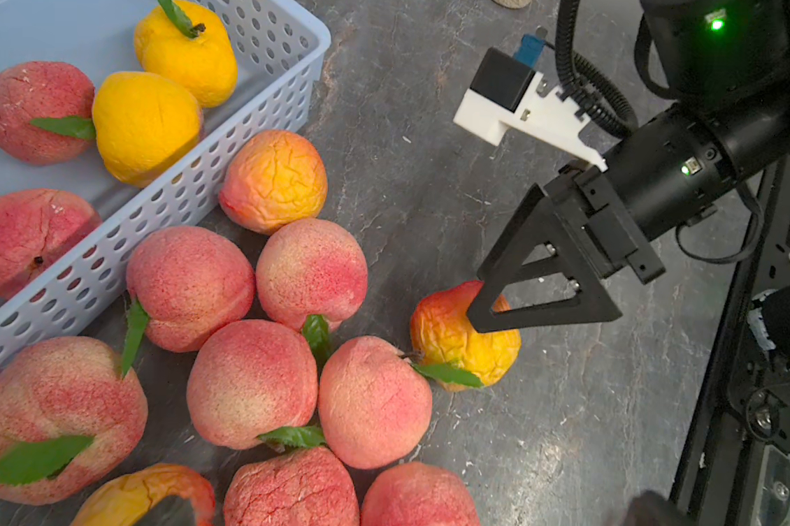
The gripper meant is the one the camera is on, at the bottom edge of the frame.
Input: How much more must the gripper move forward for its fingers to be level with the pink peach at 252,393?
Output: 118 mm
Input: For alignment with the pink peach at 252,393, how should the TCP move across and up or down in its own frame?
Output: 78 mm left / 80 mm down
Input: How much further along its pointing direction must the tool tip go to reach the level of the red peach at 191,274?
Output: 161 mm
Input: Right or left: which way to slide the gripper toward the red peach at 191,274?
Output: left
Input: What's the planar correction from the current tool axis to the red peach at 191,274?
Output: 119 mm left / 40 mm down
